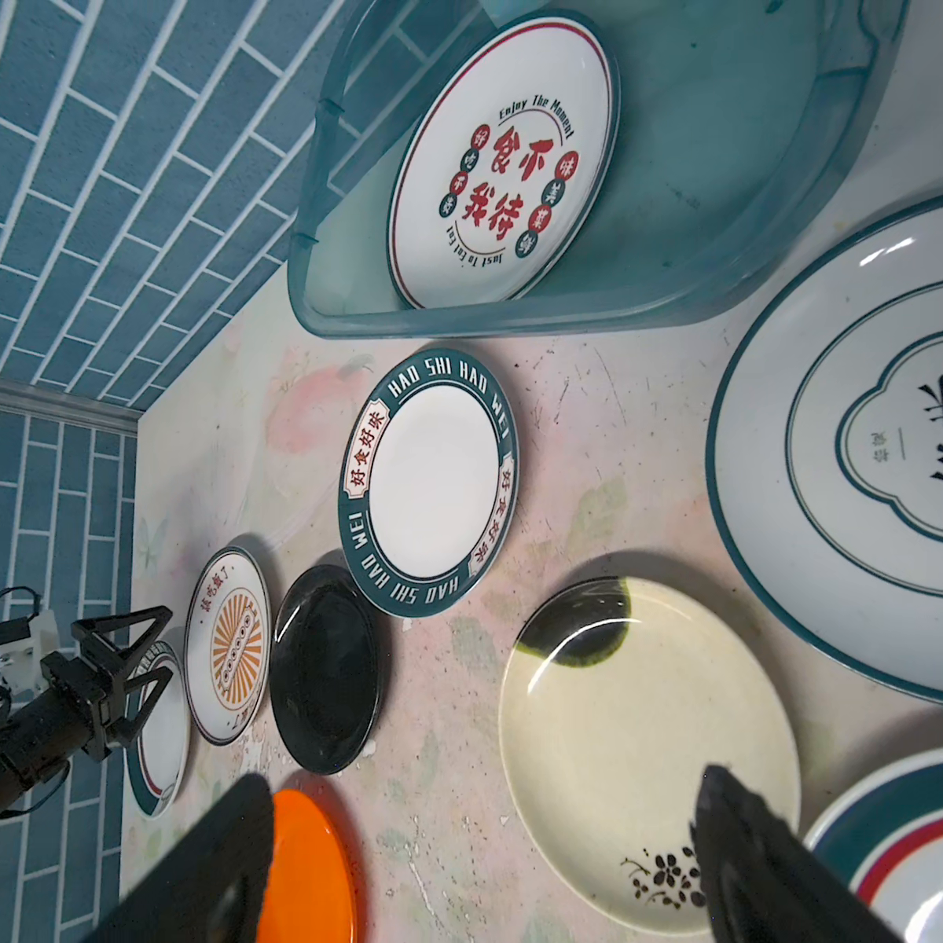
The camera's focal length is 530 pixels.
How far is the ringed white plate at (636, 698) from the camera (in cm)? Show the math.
Actual size ≈ 15.4 cm
Edge pixels: (547, 861), (734, 634)
Apparent size = √((734 − 547)² + (861 − 634)²) = 294 px
Distance = focal length × actual size ÷ apparent size = 530 × 15.4 ÷ 294 = 27.8 cm
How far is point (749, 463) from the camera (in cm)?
25.9
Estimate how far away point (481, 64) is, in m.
0.389
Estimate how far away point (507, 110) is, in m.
0.383
